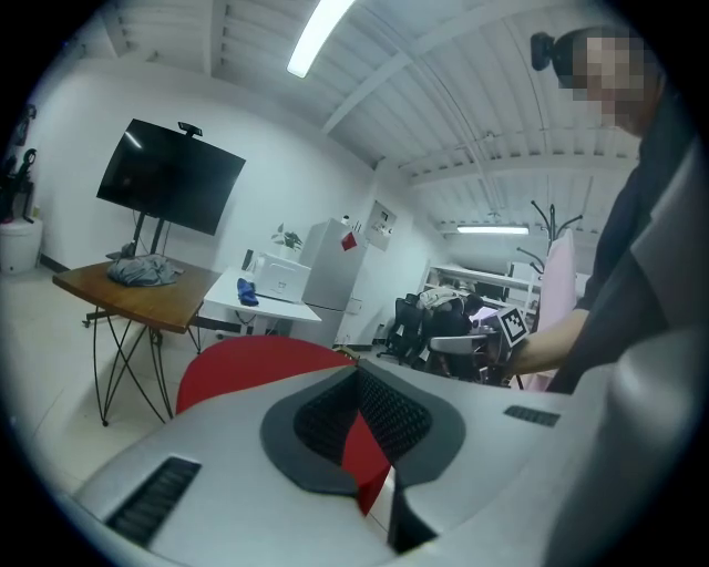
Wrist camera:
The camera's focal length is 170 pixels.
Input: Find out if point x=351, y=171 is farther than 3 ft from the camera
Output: Yes
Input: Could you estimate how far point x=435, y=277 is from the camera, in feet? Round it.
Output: Approximately 11 ft
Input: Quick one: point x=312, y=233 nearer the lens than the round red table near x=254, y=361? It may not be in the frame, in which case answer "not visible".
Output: No
